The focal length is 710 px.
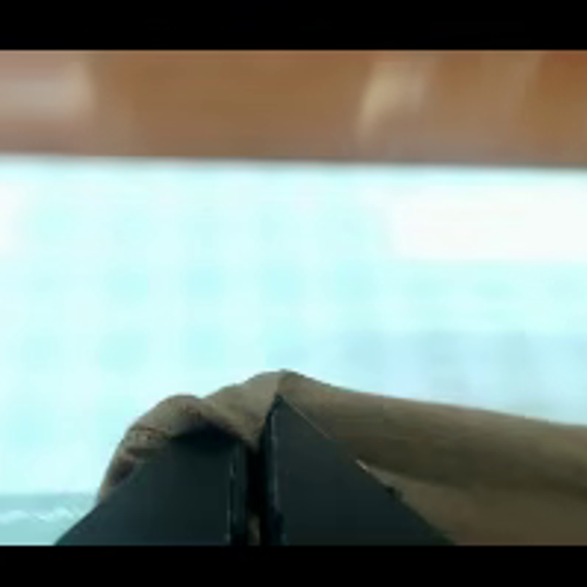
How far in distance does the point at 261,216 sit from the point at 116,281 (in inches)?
5.73

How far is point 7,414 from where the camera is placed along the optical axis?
0.539 meters

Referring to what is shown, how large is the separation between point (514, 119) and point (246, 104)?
268mm

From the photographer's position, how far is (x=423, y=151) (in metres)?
0.706

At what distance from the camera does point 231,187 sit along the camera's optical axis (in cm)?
67.1

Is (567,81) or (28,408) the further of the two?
(567,81)

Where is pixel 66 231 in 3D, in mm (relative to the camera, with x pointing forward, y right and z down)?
(628, -203, -56)

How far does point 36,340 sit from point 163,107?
0.251 meters

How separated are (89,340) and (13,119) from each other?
0.772 ft

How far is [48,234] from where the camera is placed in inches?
24.60

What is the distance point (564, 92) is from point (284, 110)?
0.277m

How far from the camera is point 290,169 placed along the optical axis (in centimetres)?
68.7

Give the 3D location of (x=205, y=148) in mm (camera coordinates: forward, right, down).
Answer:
(684, -85, -140)

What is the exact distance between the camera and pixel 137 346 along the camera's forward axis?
0.578 metres

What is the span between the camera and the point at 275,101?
678mm

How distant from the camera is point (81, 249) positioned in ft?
2.036

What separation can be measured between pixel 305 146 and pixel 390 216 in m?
0.111

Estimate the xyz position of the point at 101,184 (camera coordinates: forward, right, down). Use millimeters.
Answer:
(657, -179, -102)

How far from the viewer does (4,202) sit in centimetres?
63.6
